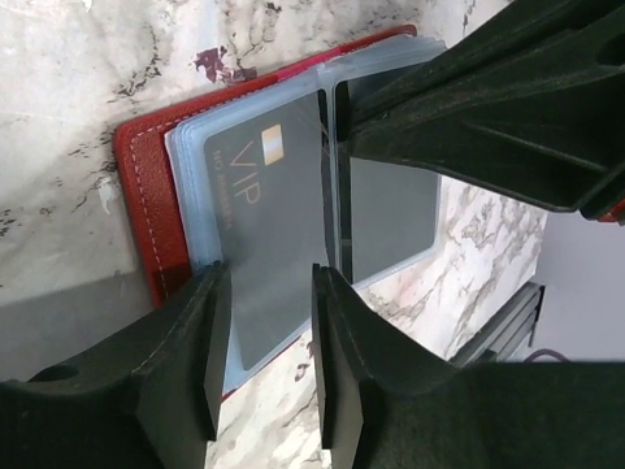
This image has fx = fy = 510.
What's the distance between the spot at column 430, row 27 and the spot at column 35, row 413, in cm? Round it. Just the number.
25
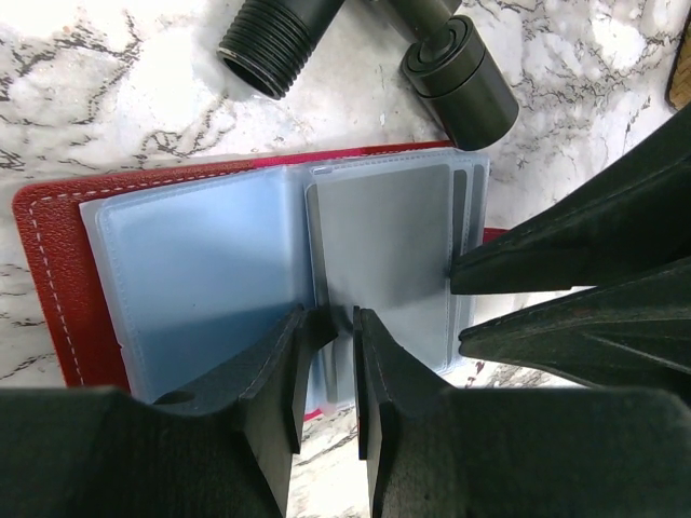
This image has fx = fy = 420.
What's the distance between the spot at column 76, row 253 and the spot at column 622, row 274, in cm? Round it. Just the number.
18
